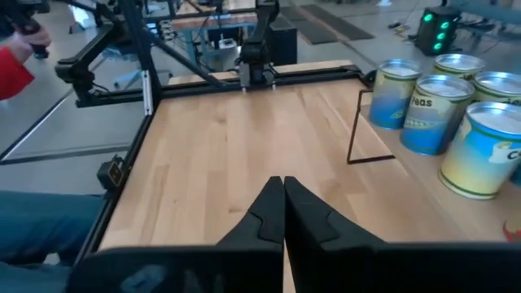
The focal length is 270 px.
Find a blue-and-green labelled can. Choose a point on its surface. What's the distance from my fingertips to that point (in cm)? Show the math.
Where the fingertips would meet: pixel (285, 191), depth ≈ 10.9 cm
Blue-and-green labelled can: pixel (480, 163), depth ≈ 28.9 cm
Forward = object depth - fingertip depth = 28.9 - 10.9 = 18.0 cm
Right of the fingertips ≈ 23.3 cm
Down from the fingertips ≈ 0.1 cm
Distance = √(forward² + right² + down²) = √(18.0² + 23.3² + 0.1²) = 29.4 cm
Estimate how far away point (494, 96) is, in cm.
34.3
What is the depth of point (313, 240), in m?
0.071
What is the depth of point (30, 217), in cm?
61.8
